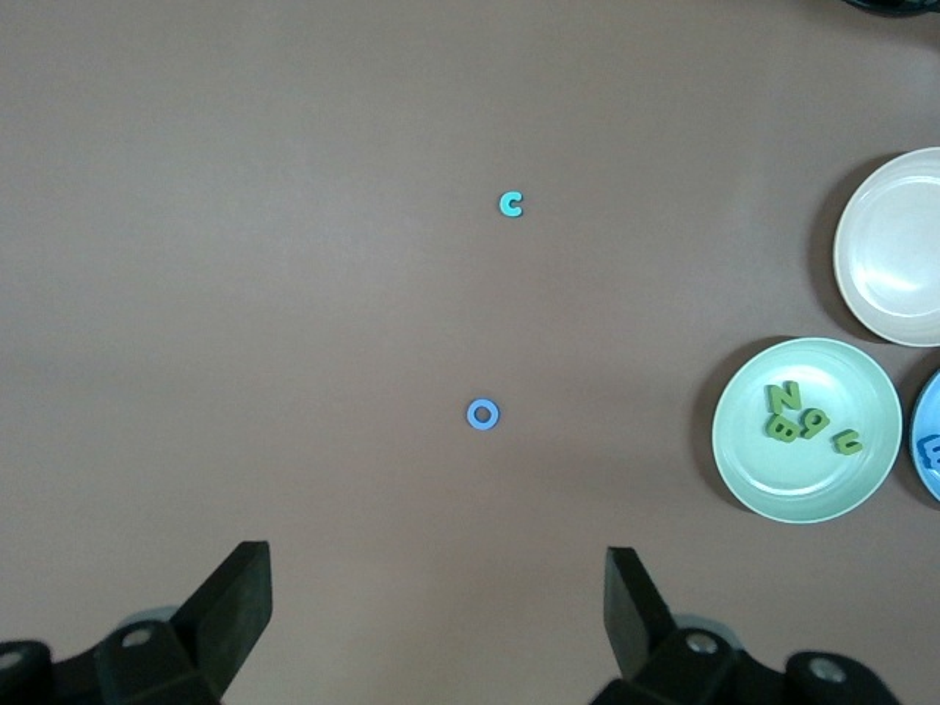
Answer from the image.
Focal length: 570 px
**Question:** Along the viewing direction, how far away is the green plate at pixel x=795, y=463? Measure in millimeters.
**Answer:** It's 611 mm away.

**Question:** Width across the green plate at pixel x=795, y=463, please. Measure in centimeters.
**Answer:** About 20 cm.

